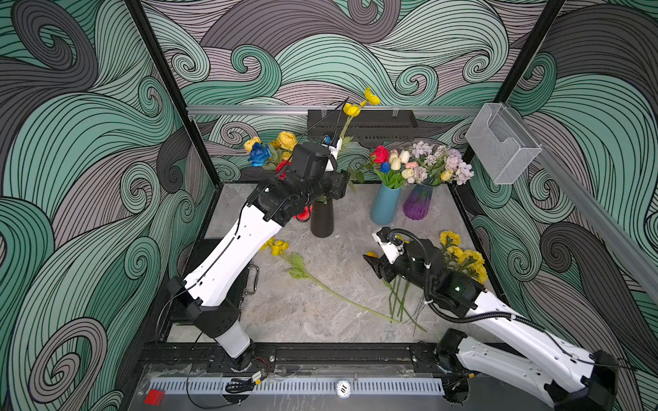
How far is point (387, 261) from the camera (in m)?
0.63
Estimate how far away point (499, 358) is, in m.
0.56
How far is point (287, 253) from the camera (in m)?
0.98
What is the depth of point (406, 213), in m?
1.08
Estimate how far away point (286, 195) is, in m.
0.43
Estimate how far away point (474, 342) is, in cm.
62.2
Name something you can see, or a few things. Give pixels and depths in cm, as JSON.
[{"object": "black vase", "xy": [321, 222], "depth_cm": 101.2}, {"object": "teal ceramic vase", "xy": [385, 202], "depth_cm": 96.6}, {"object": "black left corner post", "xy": [199, 147], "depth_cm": 108.7}, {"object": "black base rail", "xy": [429, 355], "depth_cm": 75.0}, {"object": "black corner frame post", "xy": [463, 163], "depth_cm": 88.0}, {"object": "pink lilac flower bunch", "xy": [436, 163], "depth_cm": 90.6}]
